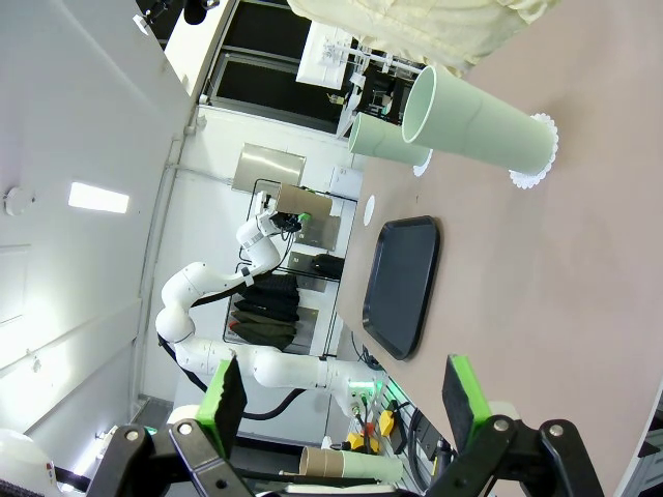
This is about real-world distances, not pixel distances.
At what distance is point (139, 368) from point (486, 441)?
4.854 metres

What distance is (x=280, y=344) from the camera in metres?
4.345

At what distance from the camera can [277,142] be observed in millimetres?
4418

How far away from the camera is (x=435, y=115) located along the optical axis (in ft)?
1.076

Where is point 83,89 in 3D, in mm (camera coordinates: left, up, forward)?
(1629, 1118, 1864)

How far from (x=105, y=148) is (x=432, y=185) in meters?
2.704

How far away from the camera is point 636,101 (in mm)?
235

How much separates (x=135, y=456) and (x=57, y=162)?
8.309 ft

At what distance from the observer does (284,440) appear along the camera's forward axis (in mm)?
4540

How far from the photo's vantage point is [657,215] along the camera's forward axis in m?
0.214

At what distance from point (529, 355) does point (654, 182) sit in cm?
21.1

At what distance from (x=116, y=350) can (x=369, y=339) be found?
3532 mm

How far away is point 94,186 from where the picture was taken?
2424mm

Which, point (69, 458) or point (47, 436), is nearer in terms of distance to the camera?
point (47, 436)

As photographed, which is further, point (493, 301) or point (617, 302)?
point (493, 301)

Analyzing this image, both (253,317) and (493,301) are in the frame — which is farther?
(253,317)

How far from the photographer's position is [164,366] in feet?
14.118

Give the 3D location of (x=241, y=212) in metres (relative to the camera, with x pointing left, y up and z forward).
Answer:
(1.115, 0.589, 4.411)

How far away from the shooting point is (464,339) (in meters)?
0.476

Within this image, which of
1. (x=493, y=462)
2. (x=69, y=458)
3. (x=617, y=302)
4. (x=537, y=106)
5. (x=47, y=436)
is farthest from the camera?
(x=69, y=458)

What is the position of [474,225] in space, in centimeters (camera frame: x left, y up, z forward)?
(-20.2, 5.2, 51.3)

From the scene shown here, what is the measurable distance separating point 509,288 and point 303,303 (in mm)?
4277

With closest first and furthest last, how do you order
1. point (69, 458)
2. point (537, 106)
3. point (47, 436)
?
1. point (537, 106)
2. point (47, 436)
3. point (69, 458)
